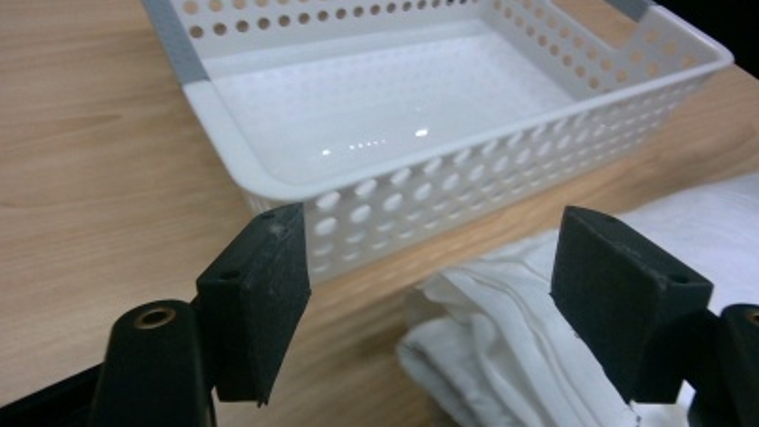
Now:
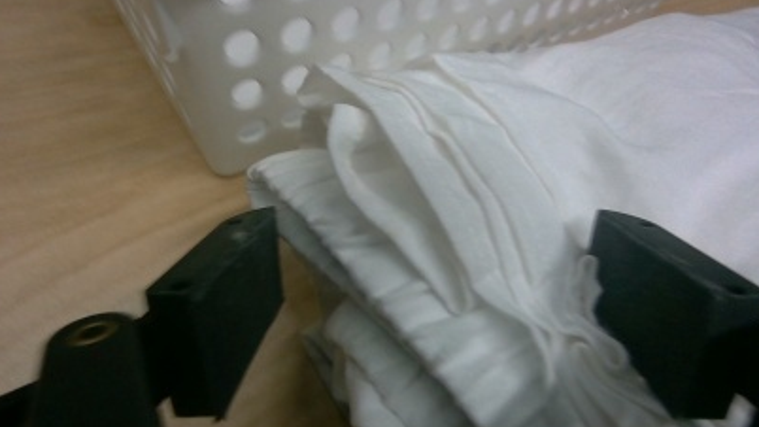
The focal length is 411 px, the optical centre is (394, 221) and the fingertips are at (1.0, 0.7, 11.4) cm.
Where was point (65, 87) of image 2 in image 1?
[187, 217]
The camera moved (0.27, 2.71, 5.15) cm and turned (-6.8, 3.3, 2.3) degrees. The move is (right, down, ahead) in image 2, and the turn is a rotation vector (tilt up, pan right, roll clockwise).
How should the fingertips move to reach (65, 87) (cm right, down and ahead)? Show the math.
In image 1: (187, 217)
Lens distortion: small
With the camera's turn undone = (187, 217) rotated by (6.8, -3.3, -2.3) degrees = (154, 176)
Shift in x = 154 - 65 = 89 px
Pixels from centre = 154 - 394 = -240 px
Depth = (focal length * move right - pixels from centre * move ahead) / shift = (411 * 0.27 - (-240) * 5.15) / 89 = (110.97 - (-1236)) / 89 = 1346.97 / 89 = 15.1 cm
Right of the camera = (x - centre x) * depth / focal length = (65 - 394) * 15.1 / 411 = -12.1 cm
Down from the camera = (y - centre y) * depth / focal length = (87 - 221) * 15.1 / 411 = -4.9 cm
From the fingertips = (right, down, depth) - fingertips = (-12.1, -4.9, 15.1) - (1.0, 0.7, 11.4) = (-13.1, -5.6, 3.7) cm
Between the fingers? no
